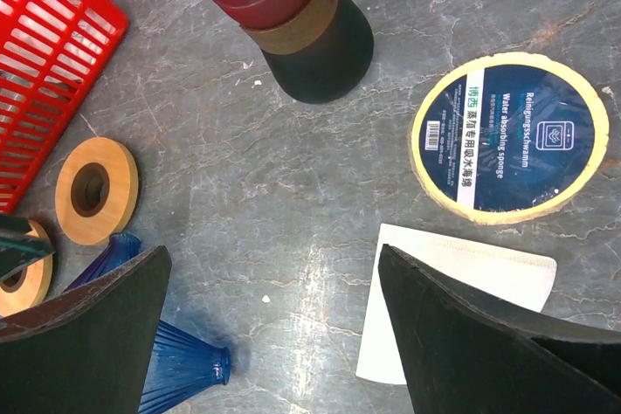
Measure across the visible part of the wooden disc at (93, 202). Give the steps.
Real size ≈ 11.6 cm
Endpoints: (83, 243), (109, 139)
Size in the image = √((109 - 83)² + (243 - 139)²) = 107 px
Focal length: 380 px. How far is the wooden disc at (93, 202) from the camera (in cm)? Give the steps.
Distance from the camera = focal length × real size / size in the image = 380 × 11.6 / 107 = 41.2 cm
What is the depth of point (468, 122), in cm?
24.2
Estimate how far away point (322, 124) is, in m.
0.328
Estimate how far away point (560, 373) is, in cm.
5.5
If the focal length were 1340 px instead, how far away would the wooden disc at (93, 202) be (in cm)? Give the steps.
Distance from the camera = focal length × real size / size in the image = 1340 × 11.6 / 107 = 145.3 cm
